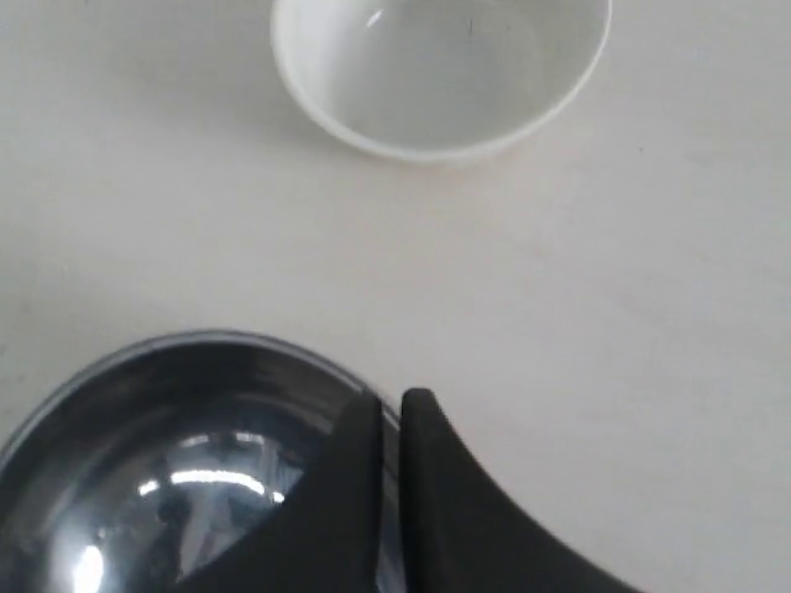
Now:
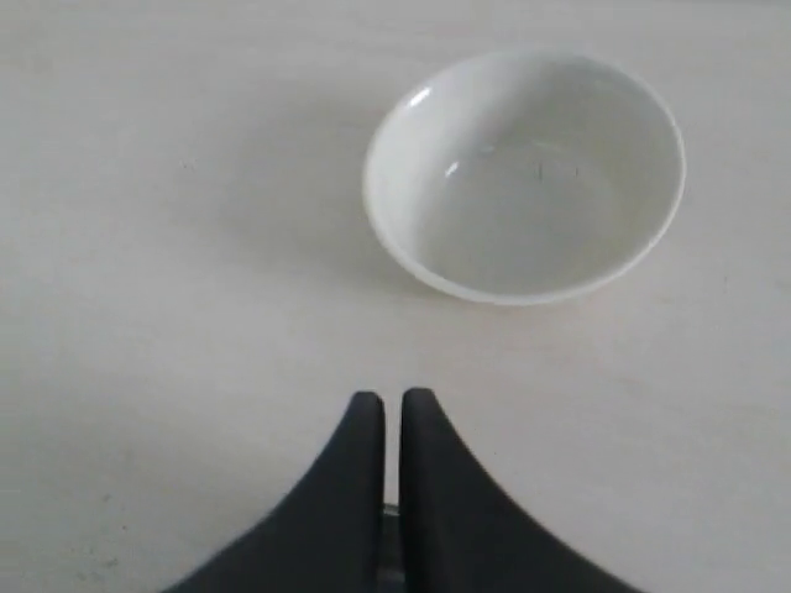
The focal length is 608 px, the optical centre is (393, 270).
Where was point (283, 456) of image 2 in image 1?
[186, 310]
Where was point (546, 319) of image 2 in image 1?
[459, 180]
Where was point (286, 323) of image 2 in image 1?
[190, 177]
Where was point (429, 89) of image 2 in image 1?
out of view
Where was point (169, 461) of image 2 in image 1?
[67, 313]
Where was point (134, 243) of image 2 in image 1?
[24, 87]
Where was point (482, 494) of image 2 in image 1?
on the gripper
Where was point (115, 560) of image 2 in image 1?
[12, 407]
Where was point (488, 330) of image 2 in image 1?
[400, 190]
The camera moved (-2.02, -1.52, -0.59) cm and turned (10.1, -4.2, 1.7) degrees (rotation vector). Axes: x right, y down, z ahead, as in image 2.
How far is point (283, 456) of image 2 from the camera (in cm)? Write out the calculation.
Same point in image 1: (186, 310)
Lens distortion: small
Corrected for the turn = (186, 310) rotated by (-10.1, 4.2, -1.7) degrees = (233, 424)
Disparity in x = 233 − 283 = -50 px
Pixels from centre = 233 − 393 = -160 px
Depth = (focal length × move right − pixels from centre × move ahead) ÷ disparity = (608 × (-2.02) − (-160) × (-0.59)) ÷ (-50) = (-1228.16 − 94.4) ÷ (-50) = -1322.56 ÷ (-50) = 26.5 cm
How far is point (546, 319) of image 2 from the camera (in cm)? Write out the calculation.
Same point in image 1: (459, 180)
Lens distortion: small
Corrected for the turn = (459, 180) rotated by (-10.1, 4.2, -1.7) degrees = (503, 285)
Disparity in x = 503 − 546 = -43 px
Pixels from centre = 503 − 393 = 110 px
Depth = (focal length × move right − pixels from centre × move ahead) ÷ disparity = (608 × (-2.02) − 110 × (-0.59)) ÷ (-43) = (-1228.16 − (-64.9)) ÷ (-43) = -1163.26 ÷ (-43) = 27.1 cm
